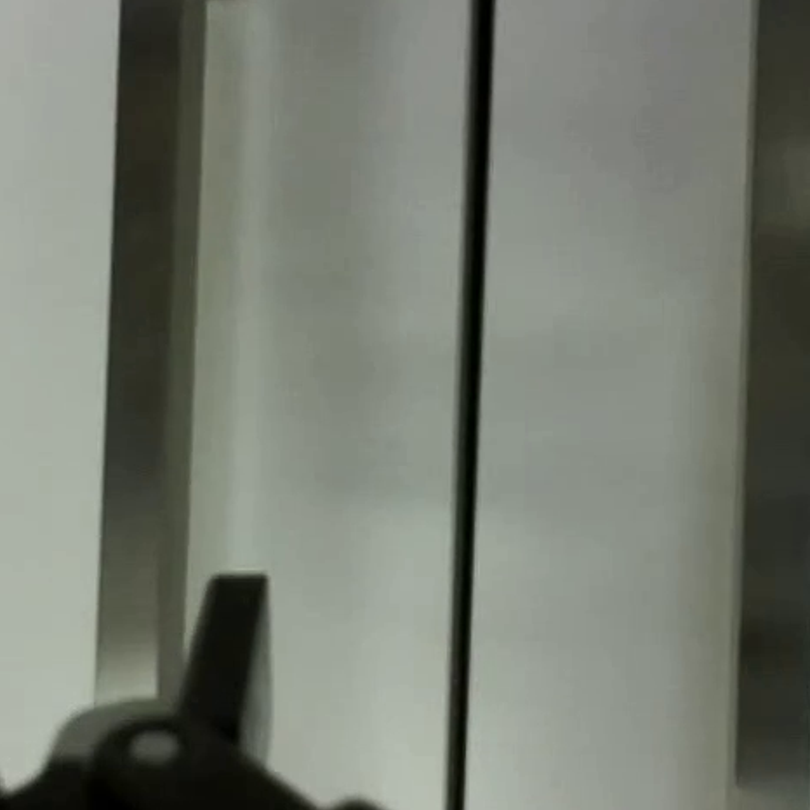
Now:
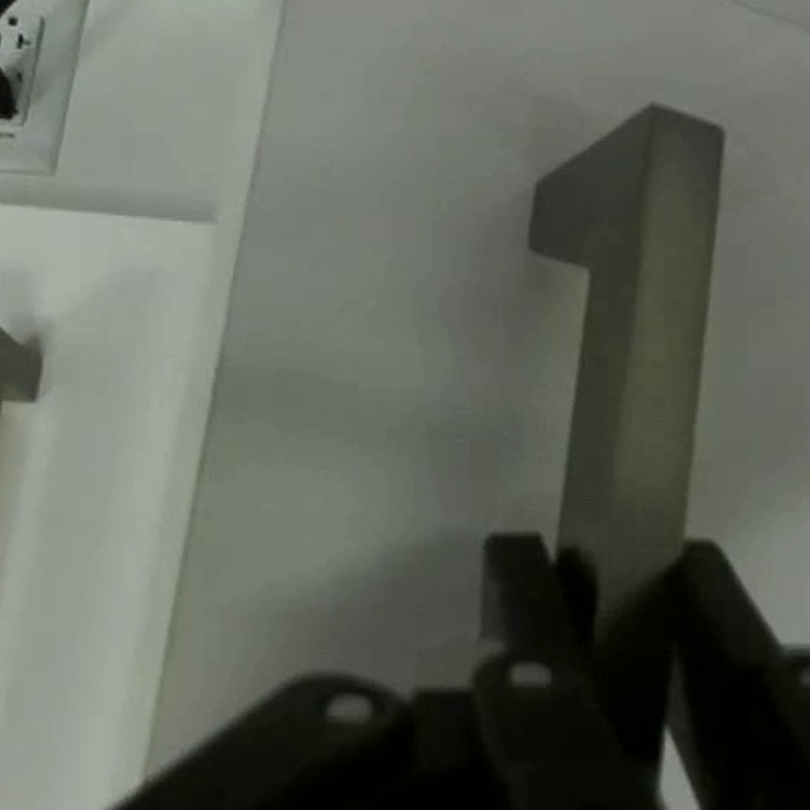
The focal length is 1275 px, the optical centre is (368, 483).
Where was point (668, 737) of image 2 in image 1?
on the gripper
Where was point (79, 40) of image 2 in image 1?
out of view
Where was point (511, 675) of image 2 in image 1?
on the gripper
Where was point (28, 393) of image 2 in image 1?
out of view
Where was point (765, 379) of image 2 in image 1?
out of view
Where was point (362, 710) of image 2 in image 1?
on the gripper
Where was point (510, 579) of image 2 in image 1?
on the gripper
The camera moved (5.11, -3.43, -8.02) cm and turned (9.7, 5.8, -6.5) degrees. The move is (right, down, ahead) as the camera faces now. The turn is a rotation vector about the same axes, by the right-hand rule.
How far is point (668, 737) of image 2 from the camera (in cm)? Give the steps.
In image 1: it moves with the camera, so can't triangulate
Estimated depth: about 15.5 cm
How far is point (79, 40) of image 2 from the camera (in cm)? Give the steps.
In image 1: out of view, so can't triangulate
Estimated depth: about 73.7 cm
